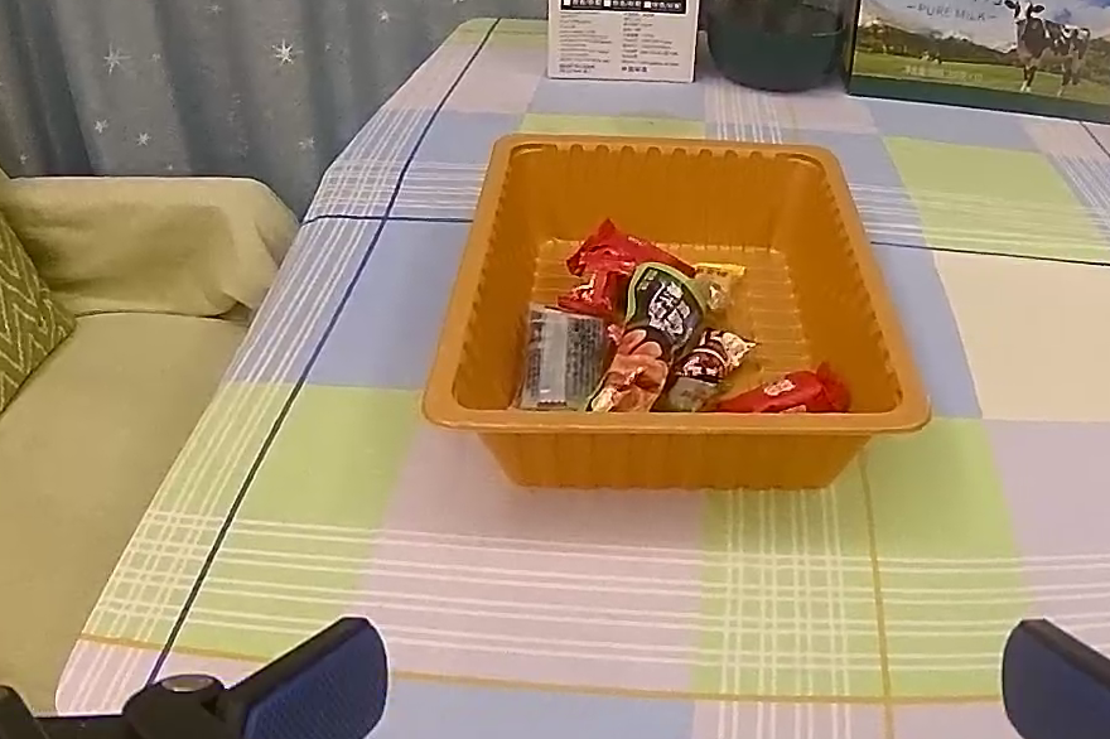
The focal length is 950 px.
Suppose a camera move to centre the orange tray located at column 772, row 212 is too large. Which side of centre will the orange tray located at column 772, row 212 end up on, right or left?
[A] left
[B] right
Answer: [A]
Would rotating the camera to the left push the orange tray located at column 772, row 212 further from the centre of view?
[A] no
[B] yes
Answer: [B]
